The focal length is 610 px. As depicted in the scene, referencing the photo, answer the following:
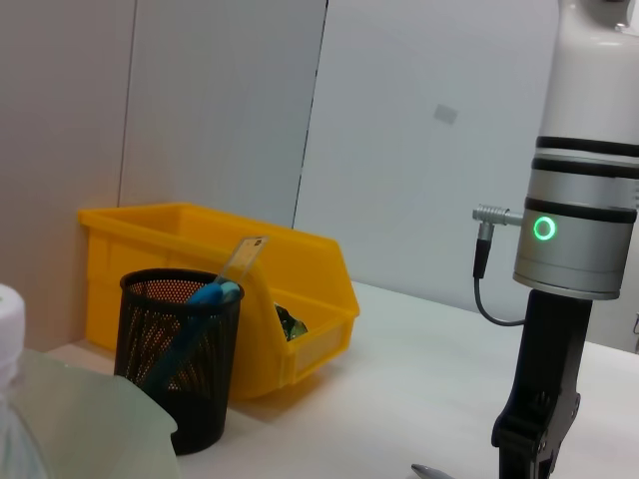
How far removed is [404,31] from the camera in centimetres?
85.3

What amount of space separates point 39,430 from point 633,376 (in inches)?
24.58

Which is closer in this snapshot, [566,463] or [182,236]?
[566,463]

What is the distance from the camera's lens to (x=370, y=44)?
2.857 feet

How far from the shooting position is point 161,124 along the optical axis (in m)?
0.597

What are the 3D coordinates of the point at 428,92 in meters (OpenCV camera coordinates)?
(0.162, -0.209, 0.855)

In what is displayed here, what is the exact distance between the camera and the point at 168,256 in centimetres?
48.6

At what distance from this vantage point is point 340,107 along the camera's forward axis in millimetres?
898

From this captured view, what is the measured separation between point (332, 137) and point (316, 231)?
14.5cm

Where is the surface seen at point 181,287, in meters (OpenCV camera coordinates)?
(-0.098, 0.035, 0.453)

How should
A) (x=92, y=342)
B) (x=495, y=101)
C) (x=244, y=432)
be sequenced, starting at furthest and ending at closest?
(x=495, y=101), (x=92, y=342), (x=244, y=432)

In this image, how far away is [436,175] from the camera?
2.850 ft

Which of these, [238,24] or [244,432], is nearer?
[244,432]

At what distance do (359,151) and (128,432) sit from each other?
63.0 cm

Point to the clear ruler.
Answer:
[244,261]

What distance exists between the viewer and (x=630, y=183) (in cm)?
29.2

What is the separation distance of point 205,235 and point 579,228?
40.8cm

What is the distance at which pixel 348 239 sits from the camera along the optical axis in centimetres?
92.4
